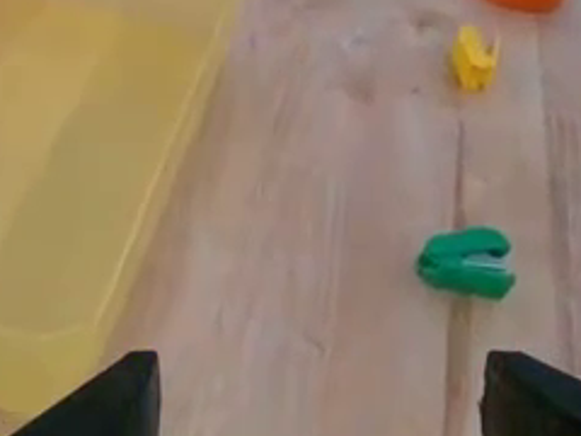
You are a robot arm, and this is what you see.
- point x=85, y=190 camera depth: 34 centimeters
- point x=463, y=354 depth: 32 centimeters
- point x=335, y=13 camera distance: 47 centimeters
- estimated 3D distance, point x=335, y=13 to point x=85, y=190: 20 centimeters
